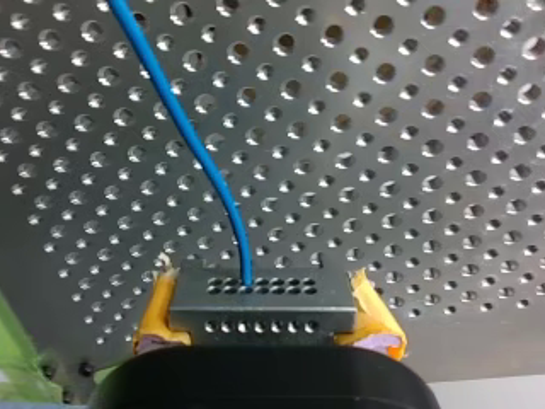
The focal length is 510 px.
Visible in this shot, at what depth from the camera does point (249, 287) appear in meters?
0.116

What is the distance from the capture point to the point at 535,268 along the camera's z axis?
286mm

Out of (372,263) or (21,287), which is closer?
(372,263)

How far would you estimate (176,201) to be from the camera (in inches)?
10.77

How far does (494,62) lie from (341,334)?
0.162 metres

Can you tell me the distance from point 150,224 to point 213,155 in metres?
0.057

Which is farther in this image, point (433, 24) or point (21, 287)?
point (21, 287)

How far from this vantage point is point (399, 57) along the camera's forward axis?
0.223 meters

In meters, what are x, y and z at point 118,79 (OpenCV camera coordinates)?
(-0.071, -0.058, 0.236)

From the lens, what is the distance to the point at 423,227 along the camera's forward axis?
272mm

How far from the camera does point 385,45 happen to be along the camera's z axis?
220mm

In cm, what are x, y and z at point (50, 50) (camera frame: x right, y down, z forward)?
(-9.8, -6.8, 22.6)

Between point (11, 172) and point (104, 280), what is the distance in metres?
0.082

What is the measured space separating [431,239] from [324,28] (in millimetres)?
127

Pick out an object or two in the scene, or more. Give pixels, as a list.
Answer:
- blue cable (186, 128)

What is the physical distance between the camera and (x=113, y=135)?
0.252 m

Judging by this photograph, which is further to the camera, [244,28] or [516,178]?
[516,178]

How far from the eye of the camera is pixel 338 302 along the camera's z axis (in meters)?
0.112
